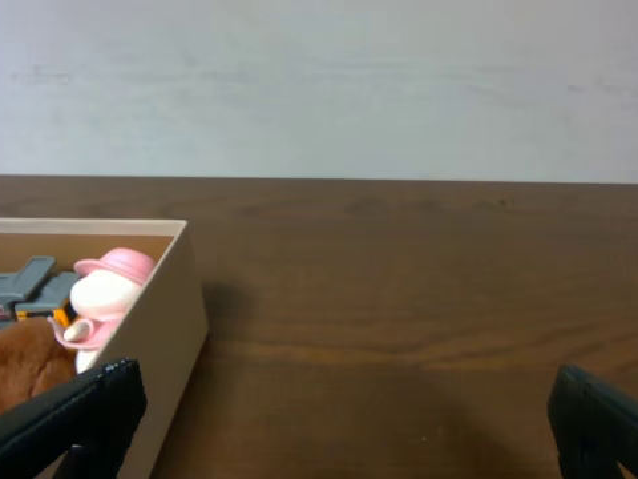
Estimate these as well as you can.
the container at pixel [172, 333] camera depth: 0.281 metres.
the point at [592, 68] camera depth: 0.512 metres.
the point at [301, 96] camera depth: 0.551 metres.
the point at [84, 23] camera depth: 0.527 metres.
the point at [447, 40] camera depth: 0.507 metres.
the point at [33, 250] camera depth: 0.322 metres.
